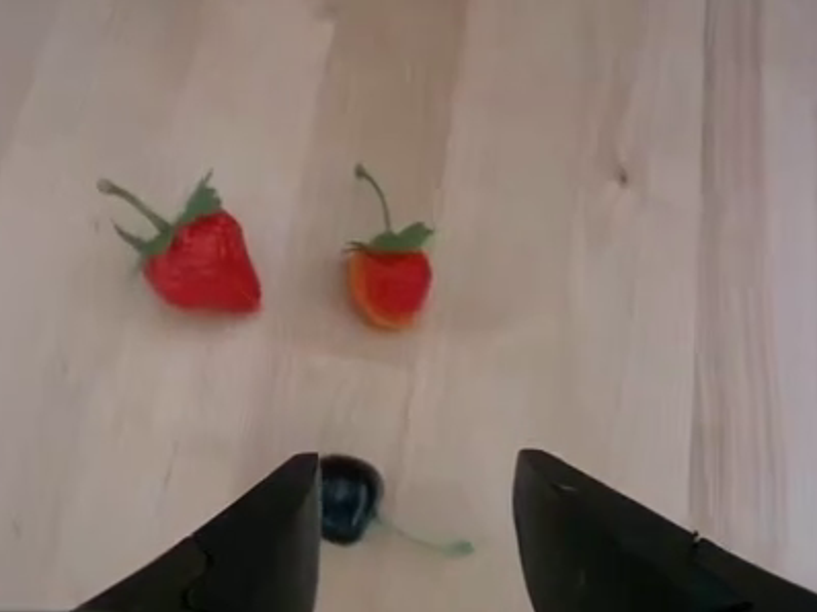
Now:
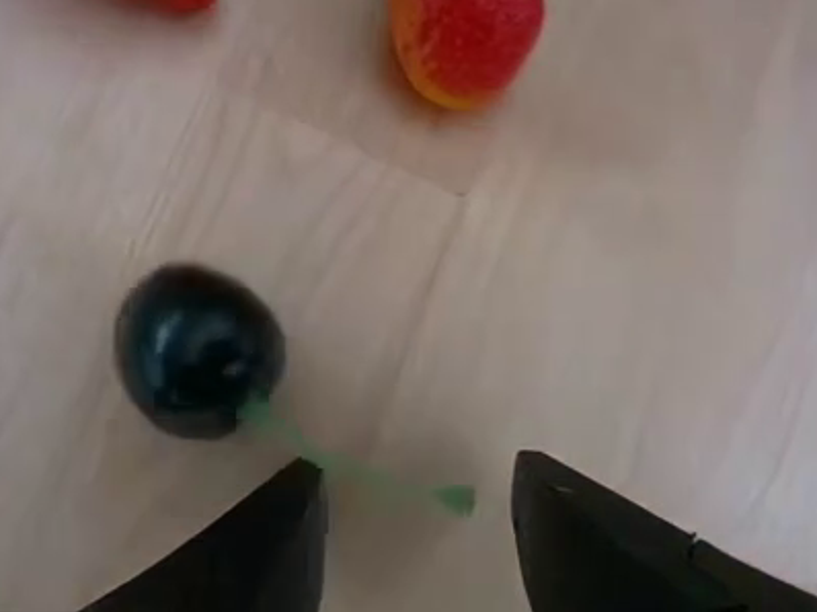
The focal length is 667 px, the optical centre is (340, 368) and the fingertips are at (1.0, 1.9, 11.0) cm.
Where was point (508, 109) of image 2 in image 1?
[426, 317]
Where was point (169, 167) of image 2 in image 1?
[252, 390]
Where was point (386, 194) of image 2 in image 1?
[370, 376]
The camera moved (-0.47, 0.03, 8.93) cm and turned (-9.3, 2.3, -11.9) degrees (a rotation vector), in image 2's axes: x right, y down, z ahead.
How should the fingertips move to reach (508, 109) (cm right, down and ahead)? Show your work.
Match in image 1: (426, 317)
Lens distortion: small
With the camera's turn undone = (426, 317) rotated by (9.3, -2.3, 11.9) degrees = (421, 224)
Disparity in y = 224 - 109 = 115 px
Pixels from centre = 224 - 368 = -144 px
Depth = (focal length · move down - pixels from centre · move ahead) / disparity = (667 · 0.03 - (-144) · 8.93) / 115 = (20.01 - (-1285.92)) / 115 = 1305.93 / 115 = 11.4 cm
Right of the camera = (x - centre x) · depth / focal length = (508 - 340) · 11.4 / 667 = 2.9 cm
Down from the camera = (y - centre y) · depth / focal length = (109 - 368) · 11.4 / 667 = -4.4 cm
Offset = (right, down, depth) - fingertips = (2.9, -4.4, 11.4) - (1.0, 1.9, 11.0) = (1.9, -6.3, 0.4) cm
Is that point where the fingertips would close? no
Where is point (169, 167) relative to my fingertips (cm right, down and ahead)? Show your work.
Match in image 1: (252, 390)
Lens distortion: small
With the camera's turn undone = (252, 390) rotated by (9.3, -2.3, 11.9) degrees = (232, 260)
Disparity in y = 260 - 167 = 93 px
Pixels from centre = 260 - 368 = -108 px
Depth = (focal length · move down - pixels from centre · move ahead) / disparity = (667 · 0.03 - (-108) · 8.93) / 93 = (20.01 - (-964.44)) / 93 = 984.45 / 93 = 10.6 cm
Right of the camera = (x - centre x) · depth / focal length = (169 - 340) · 10.6 / 667 = -2.7 cm
Down from the camera = (y - centre y) · depth / focal length = (167 - 368) · 10.6 / 667 = -3.2 cm
Offset = (right, down, depth) - fingertips = (-2.7, -3.2, 10.6) - (1.0, 1.9, 11.0) = (-3.7, -5.1, -0.4) cm
Is that point where the fingertips would close? no
